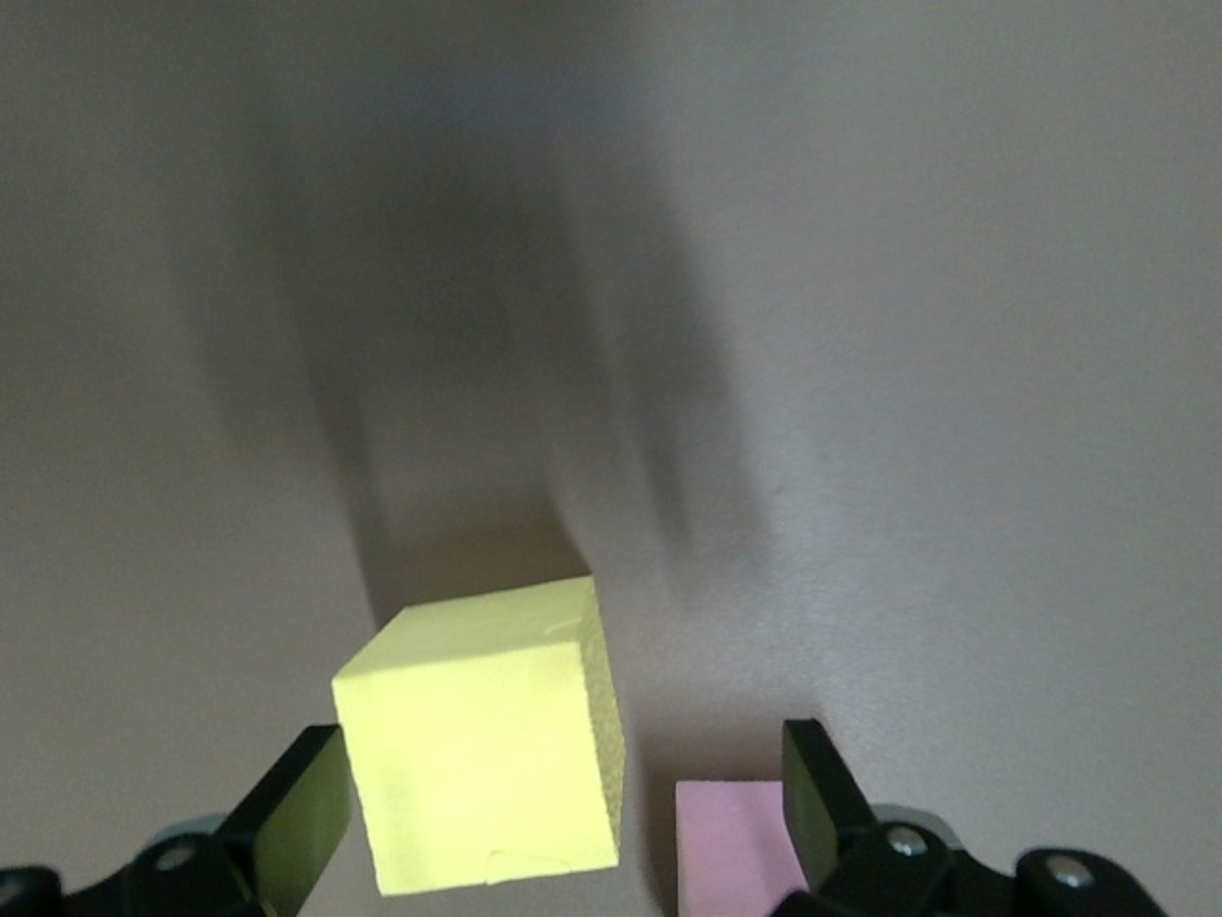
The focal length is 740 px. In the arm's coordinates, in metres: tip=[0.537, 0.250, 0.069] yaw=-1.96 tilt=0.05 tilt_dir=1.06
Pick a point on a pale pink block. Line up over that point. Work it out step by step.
Pale pink block: at (739, 868)
Spot straight below the gripper: (572, 706)
Error right in the picture ~ 0.043 m
Error up in the picture ~ -0.054 m
Picture right, in the arm's axes = (cos(yaw), sin(yaw)) = (cos(-1.96), sin(-1.96)) = (-0.379, -0.925)
Picture up, in the arm's axes = (-sin(yaw), cos(yaw)) = (0.925, -0.379)
Move = error right * picture right + error up * picture up = 0.043 * (-0.379, -0.925) + (-0.054) * (0.925, -0.379) = (-0.066, -0.019) m
New position = tip + move = (0.537, 0.250) + (-0.066, -0.019) = (0.471, 0.231) m
Distance to move = sqrt((-0.066)**2 + (-0.019)**2) = 0.069 m
Lined up to begin with (within 0.02 m)? 0.069 >= 0.02, so no
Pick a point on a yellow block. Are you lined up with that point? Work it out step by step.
Yellow block: at (478, 707)
Spot straight below the gripper: (572, 706)
Error right in the picture ~ -0.023 m
Error up in the picture ~ -0.001 m
Picture right, in the arm's axes = (cos(yaw), sin(yaw)) = (cos(-1.96), sin(-1.96)) = (-0.379, -0.925)
Picture up, in the arm's axes = (-sin(yaw), cos(yaw)) = (0.925, -0.379)
Move = error right * picture right + error up * picture up = -0.023 * (-0.379, -0.925) + (-0.001) * (0.925, -0.379) = (0.008, 0.022) m
New position = tip + move = (0.537, 0.250) + (0.008, 0.022) = (0.545, 0.272) m
Distance to move = sqrt(0.008**2 + 0.022**2) = 0.023 m
Lined up (within 0.02 m)? 0.023 >= 0.02, so no
